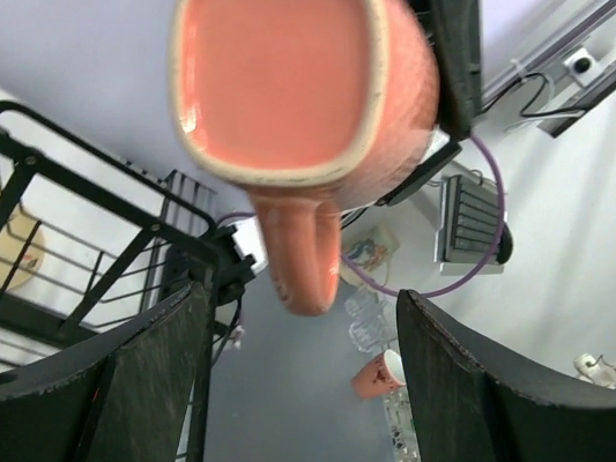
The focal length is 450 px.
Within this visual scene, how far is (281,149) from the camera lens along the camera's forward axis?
0.100 meters

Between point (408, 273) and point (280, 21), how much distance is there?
1.063 meters

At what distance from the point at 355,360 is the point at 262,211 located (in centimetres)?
82.3

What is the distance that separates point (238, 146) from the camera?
0.102 meters

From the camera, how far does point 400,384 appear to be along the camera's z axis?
0.784 metres

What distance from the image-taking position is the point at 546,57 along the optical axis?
721mm

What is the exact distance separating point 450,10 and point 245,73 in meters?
0.102

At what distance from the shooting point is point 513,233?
1167mm

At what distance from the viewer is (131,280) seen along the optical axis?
2.037ft

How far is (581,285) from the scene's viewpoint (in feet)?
4.440

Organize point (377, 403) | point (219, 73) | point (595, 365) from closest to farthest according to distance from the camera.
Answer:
1. point (219, 73)
2. point (377, 403)
3. point (595, 365)

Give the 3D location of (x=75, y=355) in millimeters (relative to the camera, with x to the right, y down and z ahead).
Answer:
(-46, 24, 89)

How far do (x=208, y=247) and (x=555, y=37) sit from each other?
663 mm

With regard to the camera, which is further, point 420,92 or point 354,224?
point 354,224

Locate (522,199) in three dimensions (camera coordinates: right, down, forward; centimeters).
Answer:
(52.6, -7.8, 109.4)

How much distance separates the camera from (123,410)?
0.089 metres

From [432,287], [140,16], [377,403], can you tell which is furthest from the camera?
[432,287]

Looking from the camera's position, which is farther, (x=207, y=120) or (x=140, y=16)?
(x=140, y=16)

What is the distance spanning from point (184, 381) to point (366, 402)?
0.769 m

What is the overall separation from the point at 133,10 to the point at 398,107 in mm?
678

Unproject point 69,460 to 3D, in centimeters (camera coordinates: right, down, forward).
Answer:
(-3.8, 3.6, 7.1)

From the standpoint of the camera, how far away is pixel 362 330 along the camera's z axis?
3.110 ft

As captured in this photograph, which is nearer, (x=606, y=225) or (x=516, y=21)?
(x=516, y=21)
